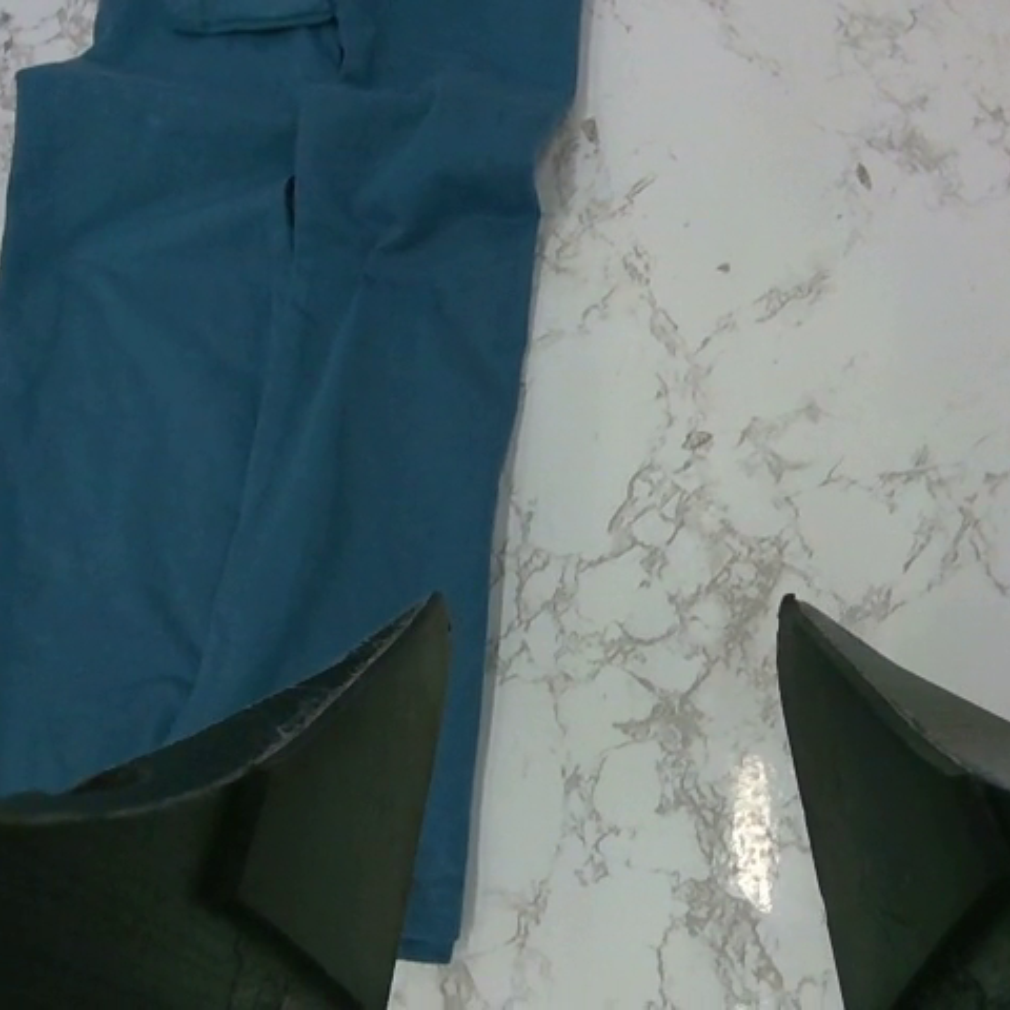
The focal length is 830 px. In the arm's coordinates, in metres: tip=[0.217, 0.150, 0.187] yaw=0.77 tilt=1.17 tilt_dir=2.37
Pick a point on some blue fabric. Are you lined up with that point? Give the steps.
Blue fabric: pixel (249, 390)
Going straight down, the gripper lands at: (638, 695)
Error right in the image ≈ -0.162 m
Error up in the image ≈ 0.125 m
Image right, in the arm's axes = (cos(yaw), sin(yaw)) = (cos(0.77), sin(0.77)) = (0.718, 0.696)
Image up, in the arm's axes = (-sin(yaw), cos(yaw)) = (-0.696, 0.718)
Move = error right * image right + error up * image up = -0.162 * (0.718, 0.696) + 0.125 * (-0.696, 0.718) = (-0.203, -0.023) m
New position = tip + move = (0.217, 0.150) + (-0.203, -0.023) = (0.014, 0.127) m
Length of the move = sqrt((-0.203)^2 + (-0.023)^2) = 0.204 m
Lined up (within 0.02 m)? 0.204 >= 0.02, so no
